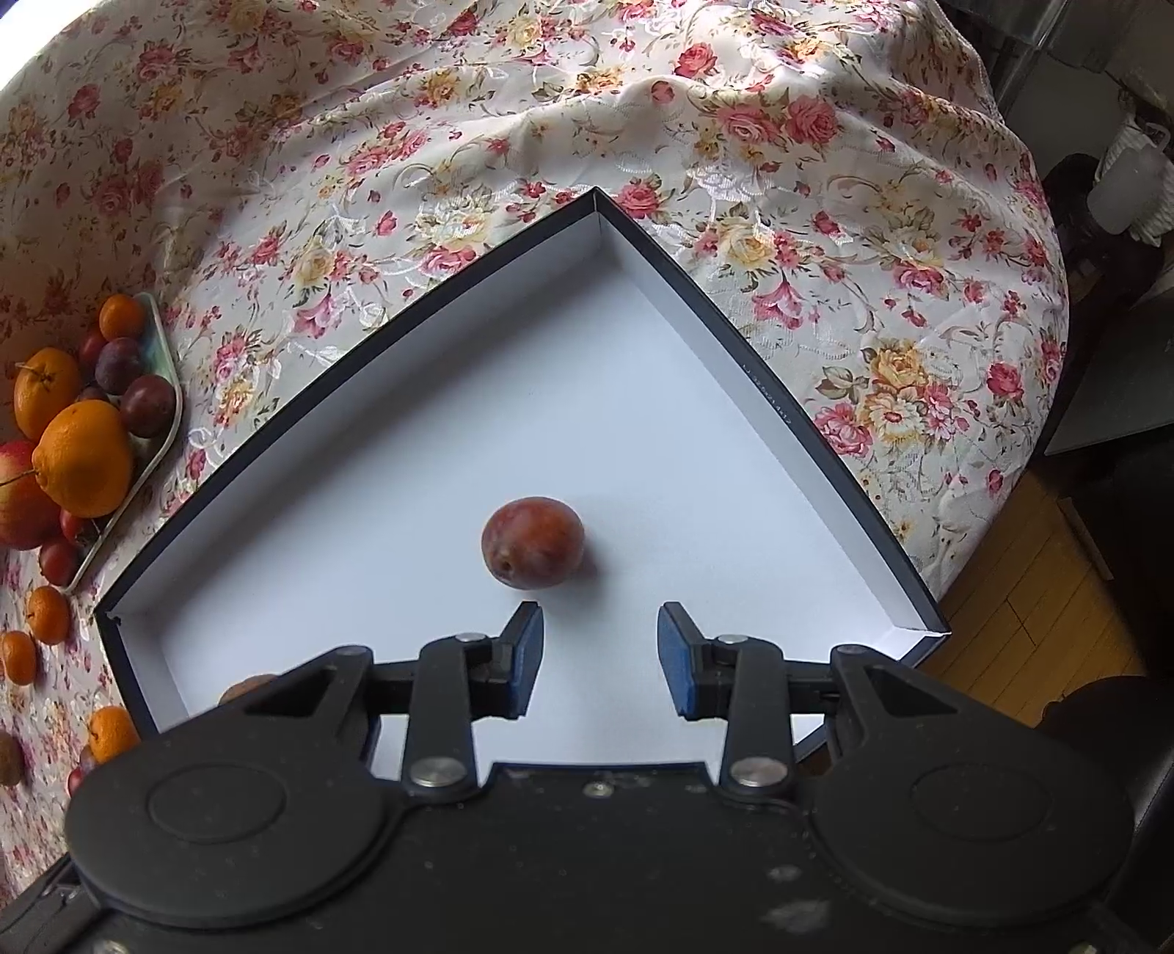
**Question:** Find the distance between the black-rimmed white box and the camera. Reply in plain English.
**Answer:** Close to 8.8 in.

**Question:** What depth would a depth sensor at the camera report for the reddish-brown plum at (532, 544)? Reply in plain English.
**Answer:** Close to 7.1 in.

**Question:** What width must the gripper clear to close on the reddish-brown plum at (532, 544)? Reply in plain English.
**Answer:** Around 1.4 in, I'd say.

